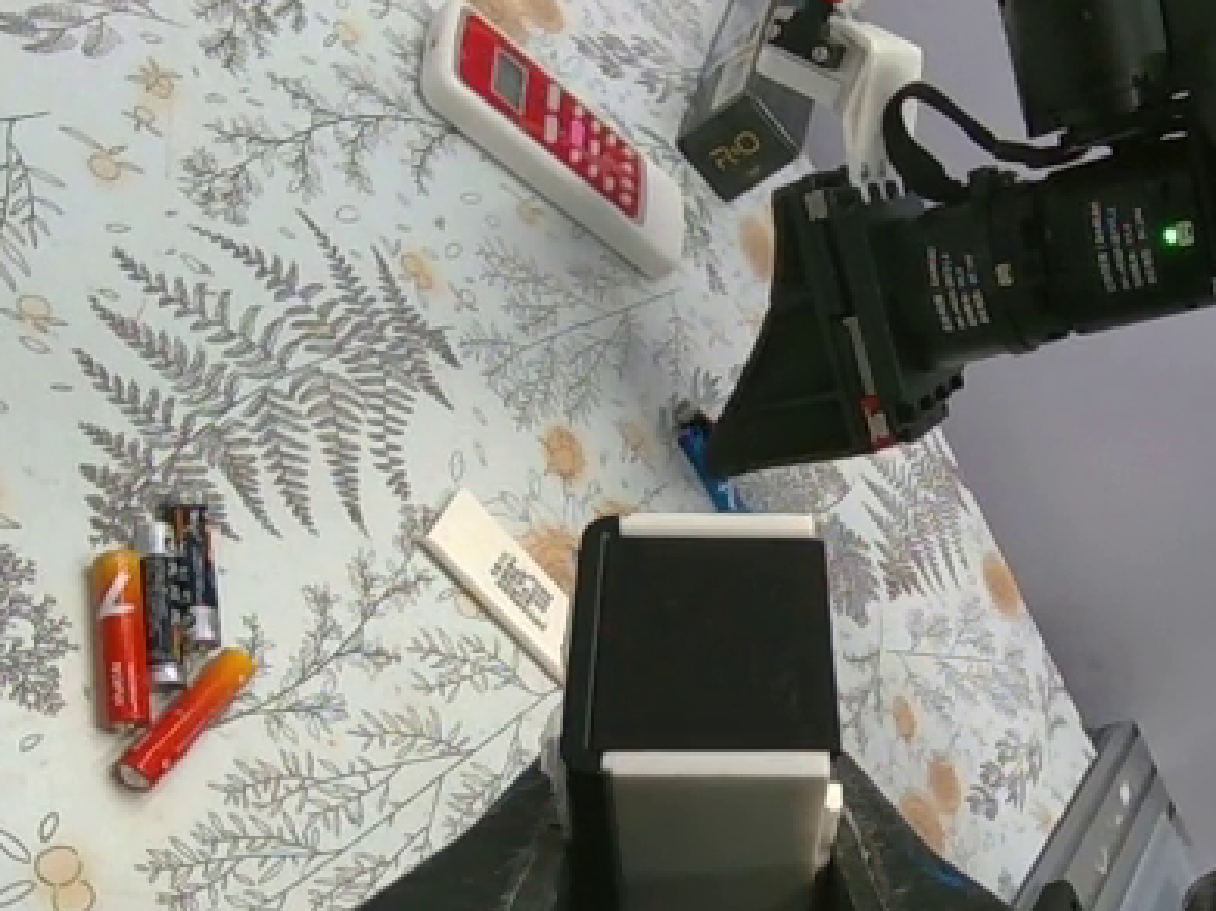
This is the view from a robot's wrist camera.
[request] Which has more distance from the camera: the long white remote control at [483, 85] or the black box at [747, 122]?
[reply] I'd go with the black box.
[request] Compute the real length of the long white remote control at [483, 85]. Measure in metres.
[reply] I'd put the long white remote control at [483, 85] at 0.133 metres.
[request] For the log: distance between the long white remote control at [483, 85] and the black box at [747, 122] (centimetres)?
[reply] It's about 16.1 centimetres.
